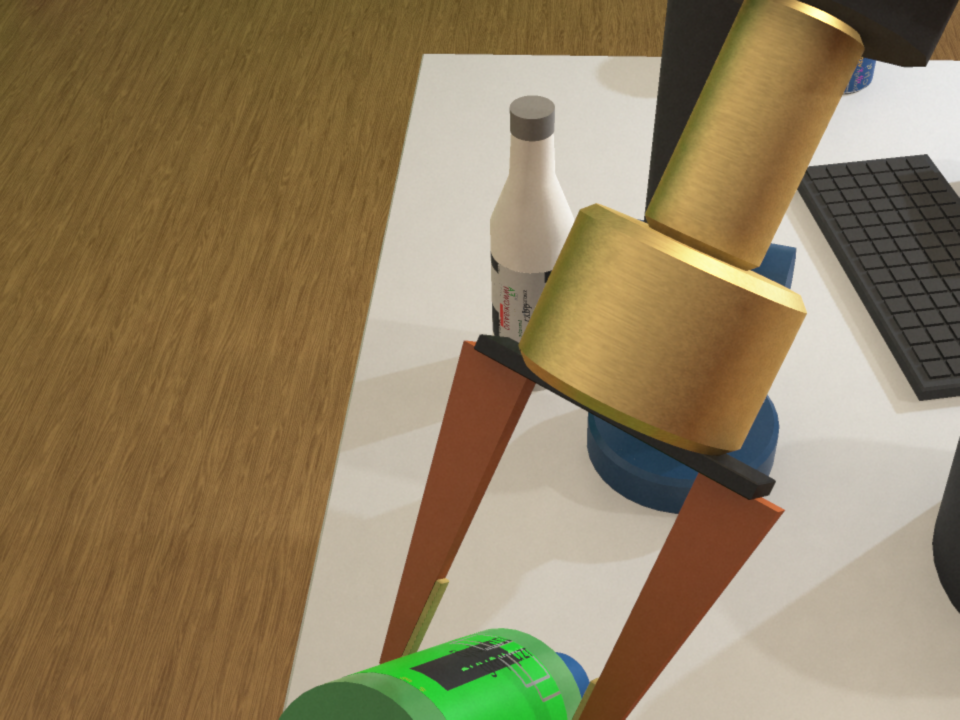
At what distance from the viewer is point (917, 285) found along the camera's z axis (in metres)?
1.038

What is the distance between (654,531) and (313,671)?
0.248 meters

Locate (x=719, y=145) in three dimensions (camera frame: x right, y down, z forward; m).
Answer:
(0.073, -0.066, 0.393)

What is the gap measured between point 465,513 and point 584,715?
79 millimetres

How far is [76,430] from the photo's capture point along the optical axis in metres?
2.304

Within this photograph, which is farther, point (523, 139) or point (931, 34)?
point (523, 139)

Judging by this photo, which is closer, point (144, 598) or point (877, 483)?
point (877, 483)

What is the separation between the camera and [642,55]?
10.690ft

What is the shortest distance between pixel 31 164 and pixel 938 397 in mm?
2470

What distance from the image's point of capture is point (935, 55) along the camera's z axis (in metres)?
3.221

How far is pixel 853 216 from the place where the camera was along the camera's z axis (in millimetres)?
1110

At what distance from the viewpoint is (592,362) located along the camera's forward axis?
1.272ft

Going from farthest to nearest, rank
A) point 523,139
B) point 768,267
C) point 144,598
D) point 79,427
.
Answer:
point 79,427, point 144,598, point 523,139, point 768,267

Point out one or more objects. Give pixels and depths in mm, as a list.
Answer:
- bottle [526,219]: 882 mm

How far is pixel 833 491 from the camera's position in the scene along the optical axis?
0.898 m

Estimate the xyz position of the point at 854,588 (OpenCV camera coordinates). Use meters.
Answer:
(0.244, 0.149, 0.836)

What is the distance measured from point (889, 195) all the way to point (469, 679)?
845 mm

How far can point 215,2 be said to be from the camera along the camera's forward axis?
353.6cm
